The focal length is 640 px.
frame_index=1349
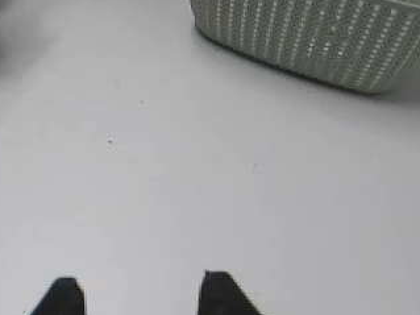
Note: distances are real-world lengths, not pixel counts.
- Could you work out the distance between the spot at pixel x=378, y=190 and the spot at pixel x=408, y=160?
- Approx. 3.9 centimetres
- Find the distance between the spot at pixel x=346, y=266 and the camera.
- Approx. 39.5 centimetres
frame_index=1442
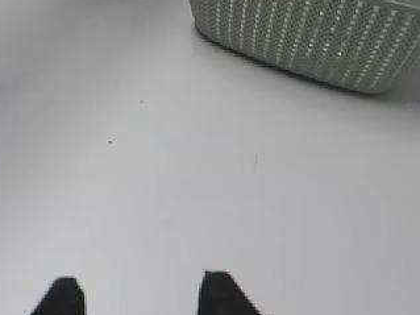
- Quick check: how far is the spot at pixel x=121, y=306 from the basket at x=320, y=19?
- Approx. 23.7 centimetres
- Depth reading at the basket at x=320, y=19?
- Approx. 45.6 centimetres
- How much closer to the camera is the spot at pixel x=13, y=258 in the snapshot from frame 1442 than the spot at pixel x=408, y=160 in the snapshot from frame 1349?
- 8.9 centimetres
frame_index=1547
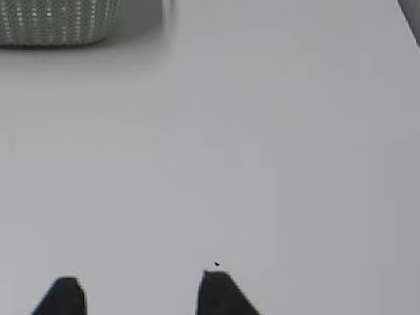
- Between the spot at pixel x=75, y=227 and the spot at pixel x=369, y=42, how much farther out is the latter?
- Approx. 14.9 centimetres
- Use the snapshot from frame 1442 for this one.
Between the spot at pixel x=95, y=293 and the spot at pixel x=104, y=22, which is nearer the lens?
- The spot at pixel x=95, y=293
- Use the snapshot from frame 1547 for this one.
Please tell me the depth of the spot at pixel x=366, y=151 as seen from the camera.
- Approx. 45.8 centimetres
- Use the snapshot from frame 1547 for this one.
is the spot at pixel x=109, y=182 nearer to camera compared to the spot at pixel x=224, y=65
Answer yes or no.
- Yes
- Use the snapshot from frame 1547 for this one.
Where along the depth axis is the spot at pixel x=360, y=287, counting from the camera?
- Approx. 38.5 centimetres
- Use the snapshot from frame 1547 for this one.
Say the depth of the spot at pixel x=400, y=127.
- Approx. 47.7 centimetres
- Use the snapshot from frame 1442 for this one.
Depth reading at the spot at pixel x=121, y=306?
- Approx. 36.0 centimetres
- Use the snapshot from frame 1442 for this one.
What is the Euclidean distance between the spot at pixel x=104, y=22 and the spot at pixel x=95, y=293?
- Approx. 24.9 centimetres
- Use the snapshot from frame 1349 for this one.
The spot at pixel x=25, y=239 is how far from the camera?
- Approx. 38.0 centimetres
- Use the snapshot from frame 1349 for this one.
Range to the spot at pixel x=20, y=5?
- Approx. 52.7 centimetres
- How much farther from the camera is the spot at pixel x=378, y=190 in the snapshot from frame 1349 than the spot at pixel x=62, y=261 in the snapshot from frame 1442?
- 6.5 centimetres
